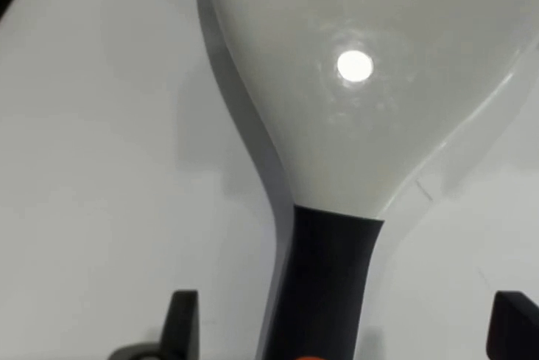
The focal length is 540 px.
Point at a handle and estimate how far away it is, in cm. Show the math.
Pixel: (328, 285)
Opposite edges: (273, 312), (357, 329)
Size in the image = sqrt((357 - 273)^2 + (329 - 312)^2) = 86 px
Actual size: about 3.6 cm
Depth = focal length * actual size / size in the image = 540 * 3.6 / 86 = 22.6 cm
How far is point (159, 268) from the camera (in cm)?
24.3
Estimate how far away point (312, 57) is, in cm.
21.7
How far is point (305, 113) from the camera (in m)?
0.218
